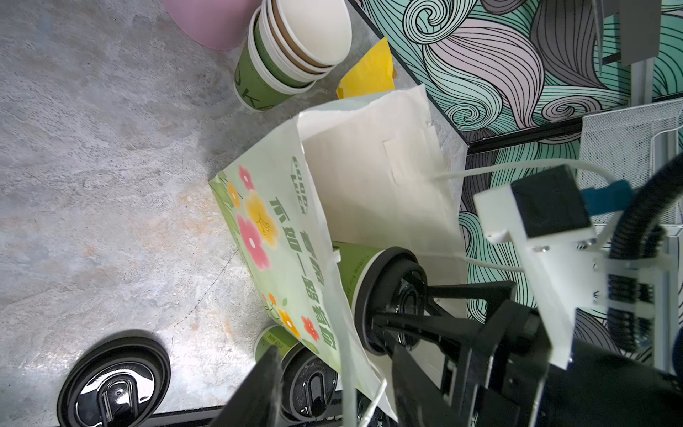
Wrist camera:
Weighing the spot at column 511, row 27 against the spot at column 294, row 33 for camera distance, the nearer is the spot at column 294, row 33.
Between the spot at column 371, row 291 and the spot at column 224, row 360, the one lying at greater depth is the spot at column 224, row 360.
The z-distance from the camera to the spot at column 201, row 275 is 31.8 centimetres.
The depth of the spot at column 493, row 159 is 82.4 centimetres.
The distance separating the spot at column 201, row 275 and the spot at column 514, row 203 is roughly 34.4 centimetres.
